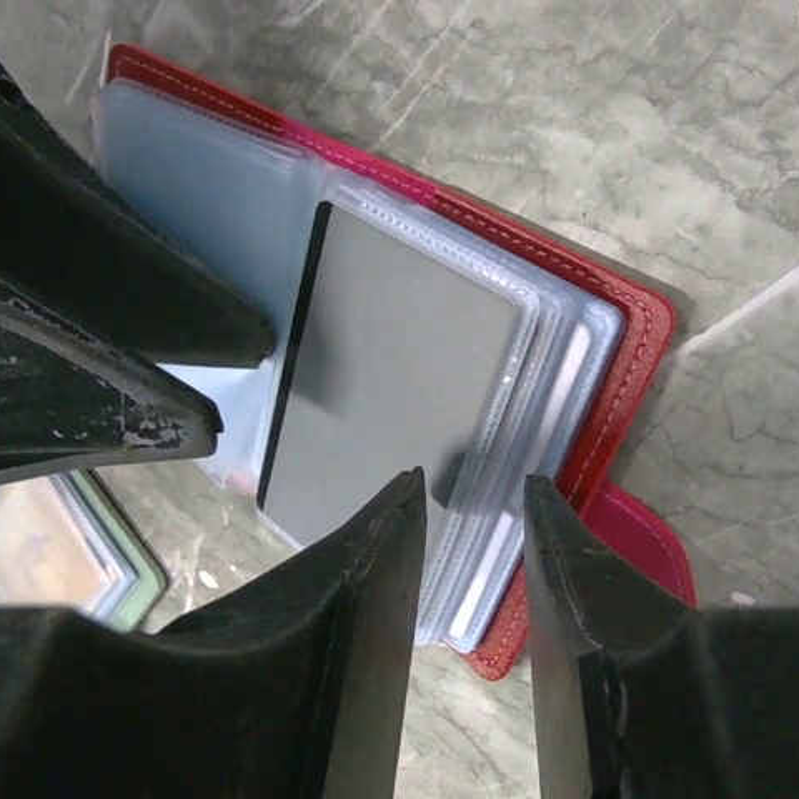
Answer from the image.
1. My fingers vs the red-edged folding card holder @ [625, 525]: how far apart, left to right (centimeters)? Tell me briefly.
3.2 cm right.
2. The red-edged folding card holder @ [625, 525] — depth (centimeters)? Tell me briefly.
I'd say 15.1 cm.
